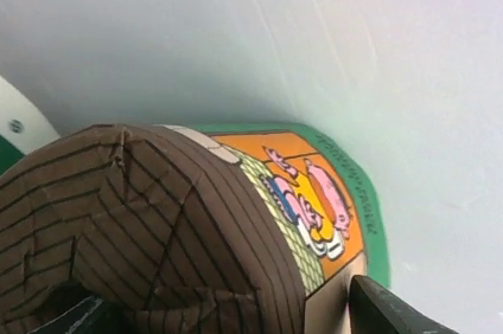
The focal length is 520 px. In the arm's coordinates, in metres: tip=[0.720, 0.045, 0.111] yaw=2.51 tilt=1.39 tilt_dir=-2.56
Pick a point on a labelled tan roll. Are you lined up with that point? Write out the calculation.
Labelled tan roll: at (145, 217)
Spot straight below the gripper: (44, 307)
Gap right in the picture ≈ -0.049 m, ignoring height (the point only appears right of the landing spot because of the viewpoint)
Gap up in the picture ≈ 0.008 m
Picture right, in the arm's axes = (cos(yaw), sin(yaw)) = (cos(2.51), sin(2.51)) = (-0.807, 0.590)
Picture up, in the arm's axes = (-sin(yaw), cos(yaw)) = (-0.590, -0.807)
Move = gap right × picture right + gap up × picture up = -0.049 × (-0.807, 0.590) + 0.008 × (-0.590, -0.807) = (0.035, -0.035) m
Target = tip + move = (0.720, 0.045) + (0.035, -0.035) = (0.755, 0.010) m
Length of the move = √(0.035² + (-0.035)²) = 0.049 m
Lined up (within 0.02 m)? 0.049 ≥ 0.02, so no
